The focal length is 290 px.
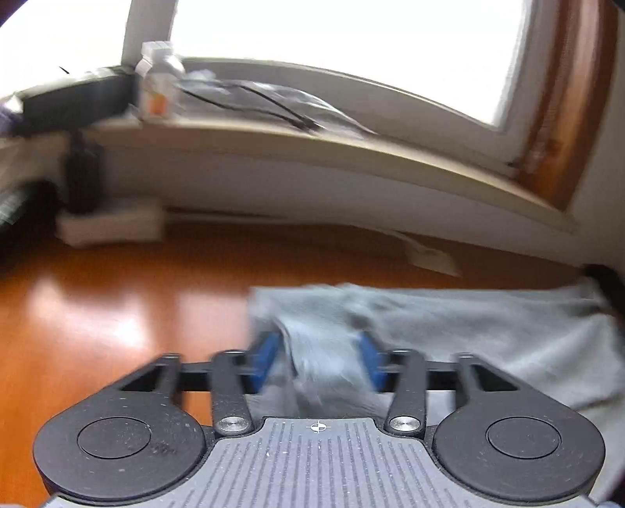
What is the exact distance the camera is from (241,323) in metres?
0.22

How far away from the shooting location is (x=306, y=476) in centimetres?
4.6

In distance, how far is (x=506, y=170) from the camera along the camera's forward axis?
45.2 cm

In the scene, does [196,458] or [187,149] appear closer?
[196,458]

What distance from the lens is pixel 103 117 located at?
0.745 feet

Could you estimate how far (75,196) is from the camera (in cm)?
22.6

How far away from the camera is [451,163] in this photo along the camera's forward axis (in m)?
0.35

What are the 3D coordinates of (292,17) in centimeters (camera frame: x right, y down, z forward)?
(-3.6, -35.8, 30.1)

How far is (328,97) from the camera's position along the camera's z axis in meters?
0.36

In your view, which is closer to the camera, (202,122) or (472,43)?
(202,122)

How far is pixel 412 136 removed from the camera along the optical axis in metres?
0.41

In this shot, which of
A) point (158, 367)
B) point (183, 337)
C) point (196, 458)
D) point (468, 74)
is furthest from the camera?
point (468, 74)

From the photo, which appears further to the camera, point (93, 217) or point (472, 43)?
point (472, 43)

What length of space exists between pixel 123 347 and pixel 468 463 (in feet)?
0.69

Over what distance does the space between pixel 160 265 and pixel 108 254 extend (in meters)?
0.07

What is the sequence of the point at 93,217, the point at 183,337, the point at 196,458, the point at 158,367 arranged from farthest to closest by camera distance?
1. the point at 93,217
2. the point at 183,337
3. the point at 158,367
4. the point at 196,458

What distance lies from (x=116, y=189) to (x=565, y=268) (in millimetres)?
831

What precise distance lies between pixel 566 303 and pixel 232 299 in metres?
0.44

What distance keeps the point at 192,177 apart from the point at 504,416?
354mm

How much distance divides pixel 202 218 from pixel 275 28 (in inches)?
11.59

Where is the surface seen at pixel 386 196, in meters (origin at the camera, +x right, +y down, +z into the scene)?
(0.089, -0.092, 0.365)

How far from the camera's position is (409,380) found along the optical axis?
8.2 cm

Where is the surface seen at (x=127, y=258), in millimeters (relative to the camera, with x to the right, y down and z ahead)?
(-185, -9, 241)
